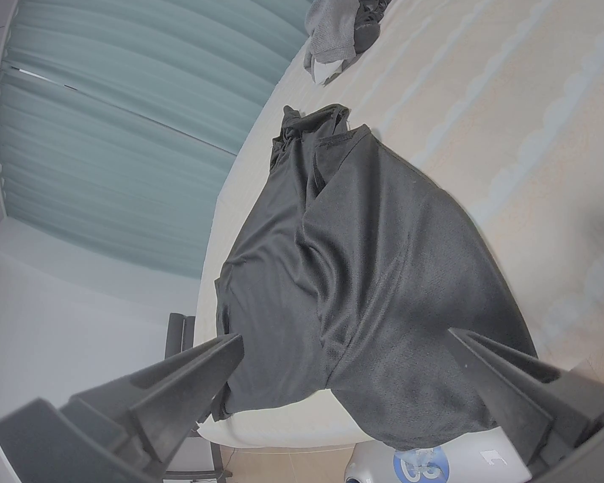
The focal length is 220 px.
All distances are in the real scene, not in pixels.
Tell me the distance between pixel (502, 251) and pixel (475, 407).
Looks like 89 millimetres.
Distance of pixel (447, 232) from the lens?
It's 120 millimetres away.
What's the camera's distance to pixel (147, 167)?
Maybe 1553 millimetres.
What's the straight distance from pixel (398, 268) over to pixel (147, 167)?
About 2027 millimetres.
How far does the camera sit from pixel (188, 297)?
The camera is 2434 millimetres from pixel (188, 297).
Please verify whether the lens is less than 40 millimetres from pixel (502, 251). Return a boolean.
false
